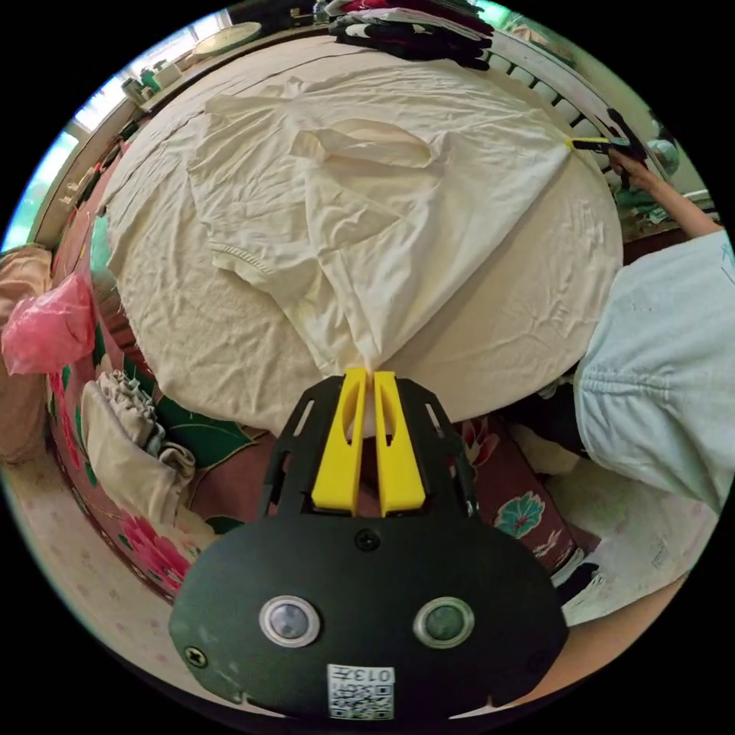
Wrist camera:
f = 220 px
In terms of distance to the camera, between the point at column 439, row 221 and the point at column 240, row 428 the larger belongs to the point at column 240, row 428.
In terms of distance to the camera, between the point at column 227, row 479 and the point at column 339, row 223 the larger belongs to the point at column 227, row 479.
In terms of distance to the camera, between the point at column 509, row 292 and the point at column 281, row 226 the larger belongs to the point at column 509, row 292.
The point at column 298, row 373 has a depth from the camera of 18.2cm.
